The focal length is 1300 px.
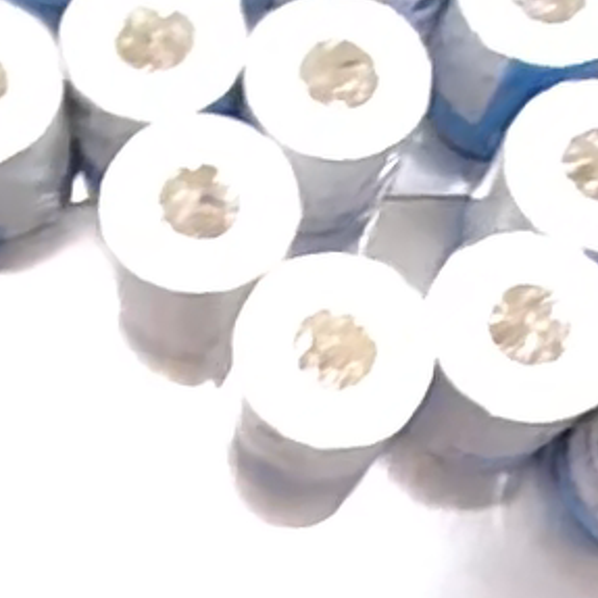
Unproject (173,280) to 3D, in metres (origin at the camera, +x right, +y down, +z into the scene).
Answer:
(-0.063, -0.009, 0.654)

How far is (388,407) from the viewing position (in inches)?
25.35

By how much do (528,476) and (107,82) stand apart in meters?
0.326

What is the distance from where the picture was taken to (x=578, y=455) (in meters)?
0.717

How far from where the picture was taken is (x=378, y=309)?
658 mm

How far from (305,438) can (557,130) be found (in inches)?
8.55

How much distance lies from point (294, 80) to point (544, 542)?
0.302 meters

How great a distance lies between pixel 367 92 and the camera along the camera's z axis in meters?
0.707

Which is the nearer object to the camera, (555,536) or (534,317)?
(534,317)

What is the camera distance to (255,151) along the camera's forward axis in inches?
26.96

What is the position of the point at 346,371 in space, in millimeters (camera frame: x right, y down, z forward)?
(23, 36, 644)

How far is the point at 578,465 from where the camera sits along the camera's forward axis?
719mm

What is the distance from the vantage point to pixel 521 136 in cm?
70.9

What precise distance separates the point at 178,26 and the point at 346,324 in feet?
0.625

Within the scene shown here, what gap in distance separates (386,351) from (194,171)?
13.6 centimetres

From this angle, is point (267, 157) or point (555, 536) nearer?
point (267, 157)

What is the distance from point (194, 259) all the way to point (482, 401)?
6.27 inches

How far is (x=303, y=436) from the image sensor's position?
2.095ft

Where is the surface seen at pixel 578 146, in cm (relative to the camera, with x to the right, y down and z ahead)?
(14.6, -8.0, 70.6)

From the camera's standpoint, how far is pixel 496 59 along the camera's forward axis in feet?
2.477

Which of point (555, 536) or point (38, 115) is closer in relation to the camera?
point (38, 115)
